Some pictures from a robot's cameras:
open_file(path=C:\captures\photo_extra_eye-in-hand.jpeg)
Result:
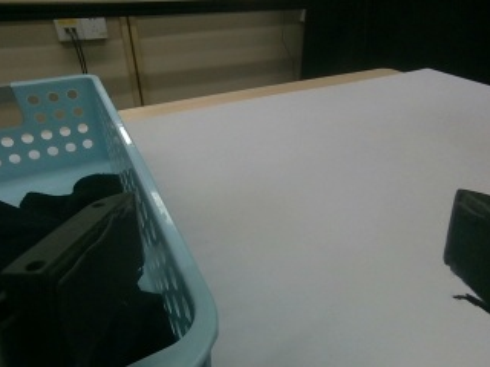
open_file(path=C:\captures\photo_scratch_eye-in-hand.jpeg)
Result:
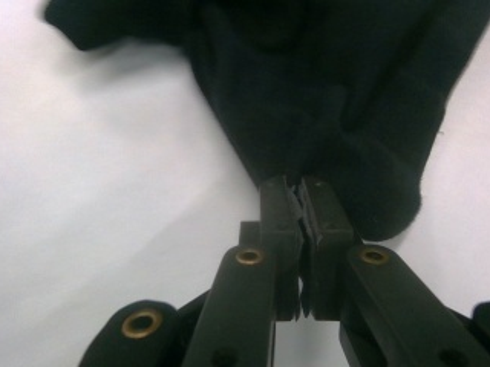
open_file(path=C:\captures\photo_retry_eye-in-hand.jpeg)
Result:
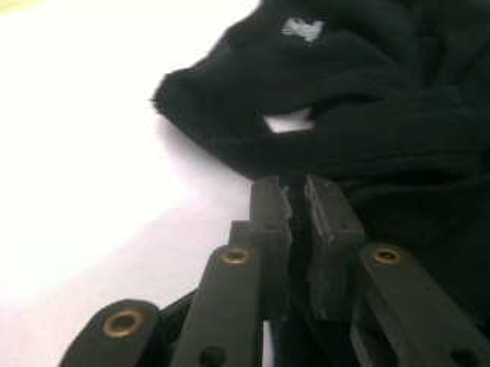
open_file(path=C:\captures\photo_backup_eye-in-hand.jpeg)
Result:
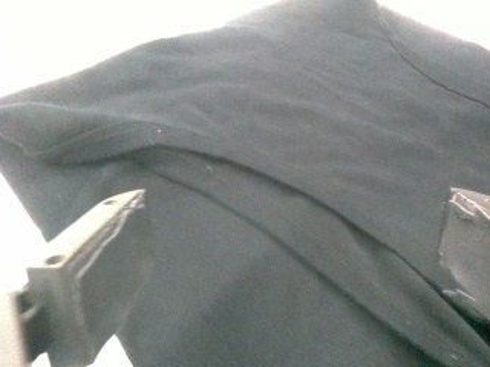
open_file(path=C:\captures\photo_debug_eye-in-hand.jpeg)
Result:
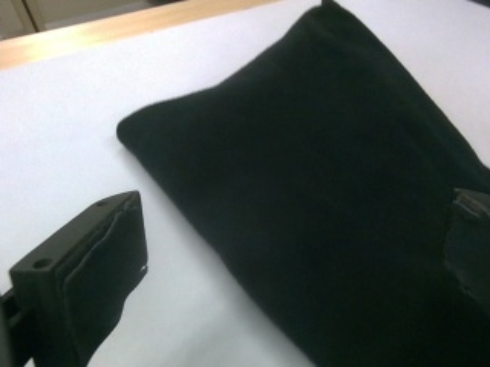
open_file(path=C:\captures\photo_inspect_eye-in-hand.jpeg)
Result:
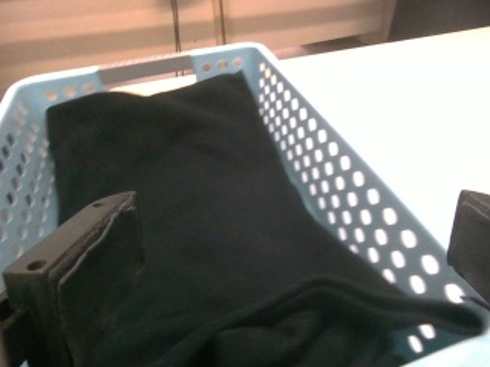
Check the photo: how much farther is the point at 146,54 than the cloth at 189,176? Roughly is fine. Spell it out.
One hundred thirteen centimetres
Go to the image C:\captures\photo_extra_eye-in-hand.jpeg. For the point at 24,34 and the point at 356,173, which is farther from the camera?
The point at 24,34
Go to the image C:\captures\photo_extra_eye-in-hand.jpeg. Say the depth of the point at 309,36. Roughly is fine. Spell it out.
One hundred forty-seven centimetres
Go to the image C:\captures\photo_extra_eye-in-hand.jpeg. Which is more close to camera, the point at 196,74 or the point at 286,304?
The point at 286,304
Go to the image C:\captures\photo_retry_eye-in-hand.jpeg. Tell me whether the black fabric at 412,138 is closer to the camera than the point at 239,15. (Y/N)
Y
